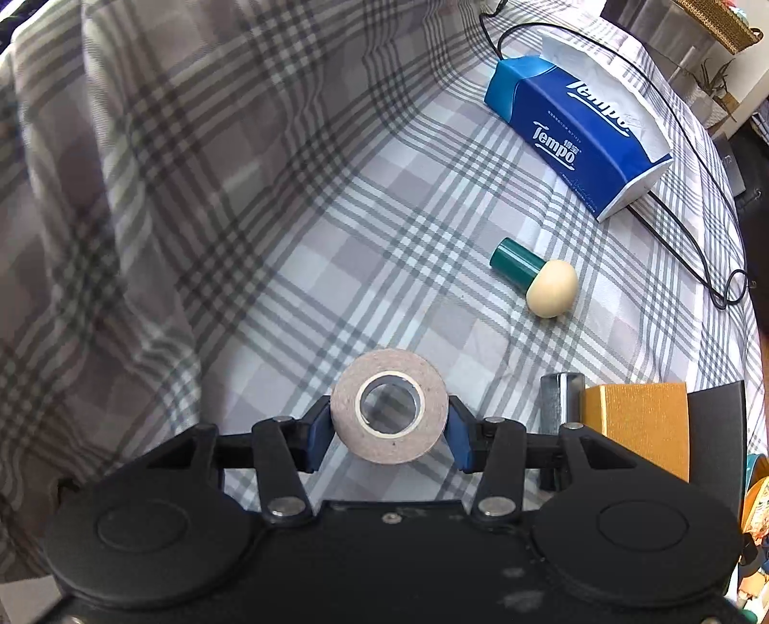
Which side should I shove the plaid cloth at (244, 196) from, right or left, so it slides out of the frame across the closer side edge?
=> right
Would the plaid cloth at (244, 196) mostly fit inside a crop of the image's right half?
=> no
